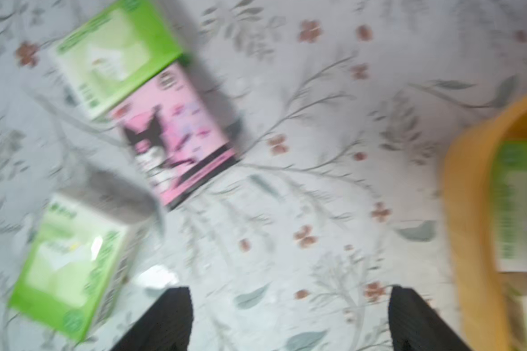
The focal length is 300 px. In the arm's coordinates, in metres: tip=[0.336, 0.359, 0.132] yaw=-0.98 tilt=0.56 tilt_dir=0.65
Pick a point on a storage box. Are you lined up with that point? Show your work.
Storage box: at (93, 225)
Where the gripper would land: (295, 231)
Gap right in the picture: about -0.126 m
Gap up in the picture: about 0.006 m
Picture right, in the arm's axes = (cos(yaw), sin(yaw)) = (cos(-0.98), sin(-0.98)) = (0.557, -0.830)
Picture up, in the arm's axes = (-sin(yaw), cos(yaw)) = (0.830, 0.557)
Move = gap right * picture right + gap up * picture up = -0.126 * (0.557, -0.830) + 0.006 * (0.830, 0.557) = (-0.065, 0.108) m
Goal = tip + move = (0.336, 0.359) + (-0.065, 0.108) = (0.271, 0.467) m
Length of the move = sqrt((-0.065)^2 + 0.108^2) = 0.126 m
Lined up (within 0.02 m)? 0.126 >= 0.02, so no
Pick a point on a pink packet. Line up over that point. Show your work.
Pink packet: at (180, 145)
Where the gripper would land: (295, 231)
Gap right in the picture: about -0.073 m
Gap up in the picture: about 0.053 m
Picture right, in the arm's axes = (cos(yaw), sin(yaw)) = (cos(-0.98), sin(-0.98)) = (0.557, -0.830)
Picture up, in the arm's axes = (-sin(yaw), cos(yaw)) = (0.830, 0.557)
Move = gap right * picture right + gap up * picture up = -0.073 * (0.557, -0.830) + 0.053 * (0.830, 0.557) = (0.003, 0.090) m
Goal = tip + move = (0.336, 0.359) + (0.003, 0.090) = (0.339, 0.449) m
Length of the move = sqrt(0.003^2 + 0.090^2) = 0.090 m
Lined up to begin with (within 0.02 m)? 0.090 >= 0.02, so no
